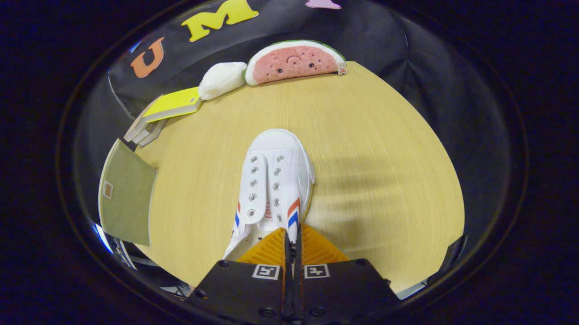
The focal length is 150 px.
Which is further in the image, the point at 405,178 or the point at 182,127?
the point at 182,127

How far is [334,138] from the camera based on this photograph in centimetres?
20.9

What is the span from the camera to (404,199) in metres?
0.139

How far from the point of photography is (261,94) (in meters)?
0.330

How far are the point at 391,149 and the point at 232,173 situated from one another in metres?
0.250

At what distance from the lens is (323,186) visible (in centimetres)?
17.8

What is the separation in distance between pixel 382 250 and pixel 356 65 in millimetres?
560

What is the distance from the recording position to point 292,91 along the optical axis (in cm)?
30.1

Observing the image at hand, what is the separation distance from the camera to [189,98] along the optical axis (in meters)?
0.384

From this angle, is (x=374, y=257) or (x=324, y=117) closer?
(x=374, y=257)

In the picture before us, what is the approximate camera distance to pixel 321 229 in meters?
0.152

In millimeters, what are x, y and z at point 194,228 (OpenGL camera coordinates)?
(-172, -124, -185)

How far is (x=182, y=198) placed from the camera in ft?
0.742

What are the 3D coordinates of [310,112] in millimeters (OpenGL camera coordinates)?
(31, 113, -250)

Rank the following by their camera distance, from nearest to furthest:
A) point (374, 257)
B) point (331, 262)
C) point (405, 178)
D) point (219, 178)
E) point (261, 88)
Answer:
point (331, 262) → point (374, 257) → point (405, 178) → point (219, 178) → point (261, 88)

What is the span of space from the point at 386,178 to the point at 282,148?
0.464ft

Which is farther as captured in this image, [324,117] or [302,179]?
[324,117]

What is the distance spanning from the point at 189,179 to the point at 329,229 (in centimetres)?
27.8

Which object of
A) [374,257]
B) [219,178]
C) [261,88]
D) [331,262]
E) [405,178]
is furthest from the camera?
[261,88]

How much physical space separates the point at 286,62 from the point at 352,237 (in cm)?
43.1

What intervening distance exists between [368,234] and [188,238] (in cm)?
28.8

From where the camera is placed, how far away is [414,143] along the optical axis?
0.173 meters

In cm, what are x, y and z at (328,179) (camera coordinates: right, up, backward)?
(4.4, -2.0, -18.0)
